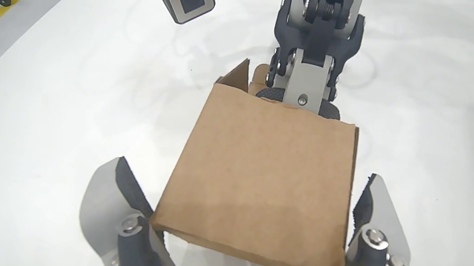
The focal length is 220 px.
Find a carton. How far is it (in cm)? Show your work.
Position in the image: (268, 157)
Edges: (189, 137), (349, 205)
Size in pixels = √((349 − 189)² + (205 − 137)²) = 174 px
Actual size ≈ 8.3 cm
Distance from the camera = focal length × actual size / size in pixels = 220 × 8.3 / 174 = 10.5 cm
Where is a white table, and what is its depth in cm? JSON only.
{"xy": [68, 111], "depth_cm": 19.6}
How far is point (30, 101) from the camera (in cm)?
19.7
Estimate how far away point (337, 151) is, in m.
0.111
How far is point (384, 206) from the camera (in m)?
0.096
